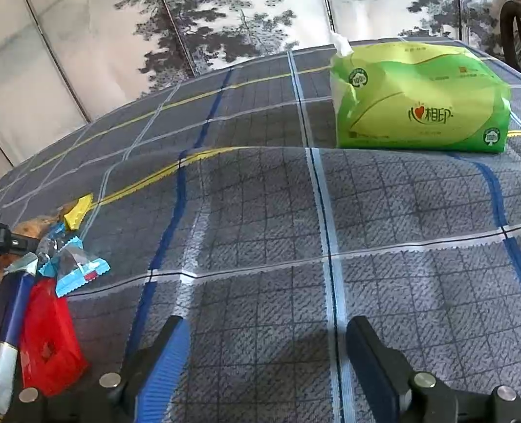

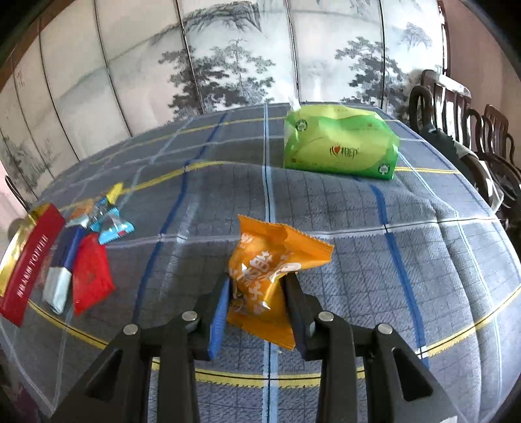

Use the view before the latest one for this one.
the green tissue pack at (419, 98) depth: 17 cm.
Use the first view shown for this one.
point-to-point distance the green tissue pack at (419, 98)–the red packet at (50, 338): 28 cm.
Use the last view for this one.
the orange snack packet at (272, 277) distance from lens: 10 cm.
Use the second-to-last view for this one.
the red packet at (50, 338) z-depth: 14 cm.
